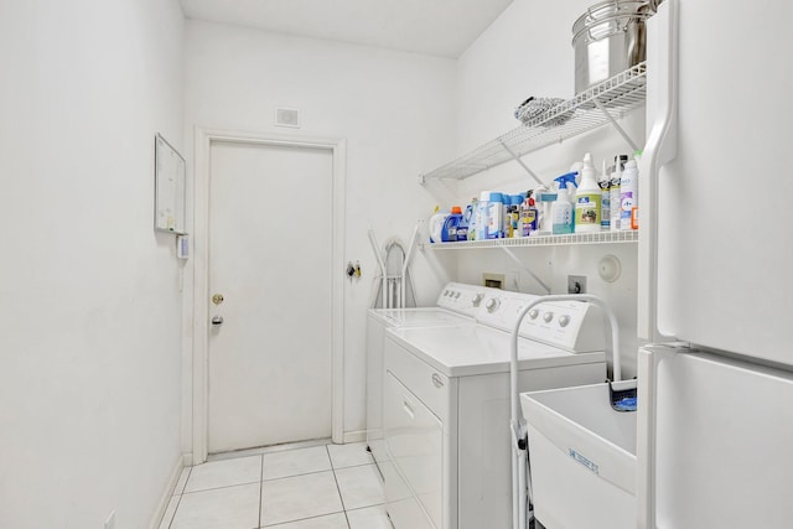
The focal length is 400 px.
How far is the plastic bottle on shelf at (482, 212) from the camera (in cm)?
200.6
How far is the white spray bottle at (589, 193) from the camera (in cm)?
135.2
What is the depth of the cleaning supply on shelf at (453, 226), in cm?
240.6
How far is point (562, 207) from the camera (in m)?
1.466
